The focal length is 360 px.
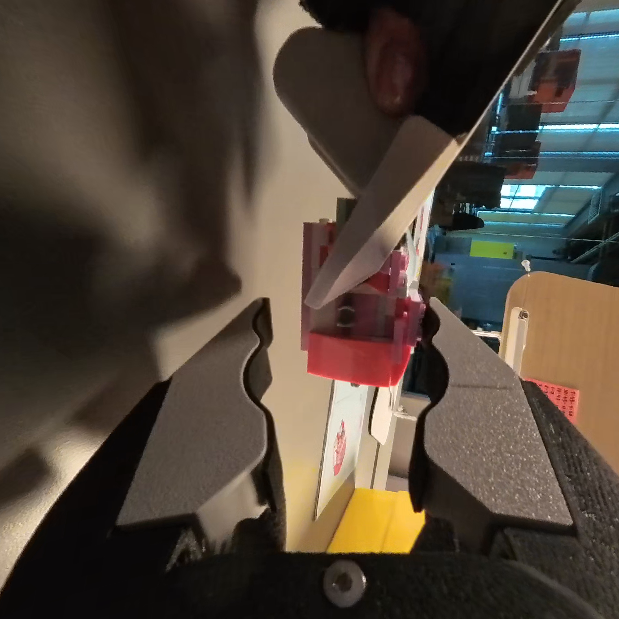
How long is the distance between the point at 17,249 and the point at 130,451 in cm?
4.8

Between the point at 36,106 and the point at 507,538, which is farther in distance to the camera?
the point at 36,106

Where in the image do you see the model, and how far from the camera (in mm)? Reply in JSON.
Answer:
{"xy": [355, 359], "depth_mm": 129}

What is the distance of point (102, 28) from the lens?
0.308ft

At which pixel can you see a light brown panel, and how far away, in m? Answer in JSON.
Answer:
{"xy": [593, 368], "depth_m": 0.447}

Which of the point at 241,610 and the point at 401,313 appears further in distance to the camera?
the point at 401,313

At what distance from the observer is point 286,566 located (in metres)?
0.050

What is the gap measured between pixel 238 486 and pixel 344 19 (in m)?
0.118

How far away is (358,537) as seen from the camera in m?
0.336

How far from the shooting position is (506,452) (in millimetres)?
67

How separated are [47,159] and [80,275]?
0.025 meters

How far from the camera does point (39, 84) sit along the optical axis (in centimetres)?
8.4

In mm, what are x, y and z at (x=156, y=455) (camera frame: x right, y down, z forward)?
(-30, 30, 75)

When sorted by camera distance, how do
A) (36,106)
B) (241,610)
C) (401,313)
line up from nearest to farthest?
(241,610), (36,106), (401,313)

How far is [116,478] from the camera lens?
71 millimetres

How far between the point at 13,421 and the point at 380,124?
0.115 metres

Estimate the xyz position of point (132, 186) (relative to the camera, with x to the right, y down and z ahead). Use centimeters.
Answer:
(-4.6, -3.2, 10.5)

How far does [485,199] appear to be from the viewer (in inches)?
148.73

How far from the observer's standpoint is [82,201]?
0.094 meters
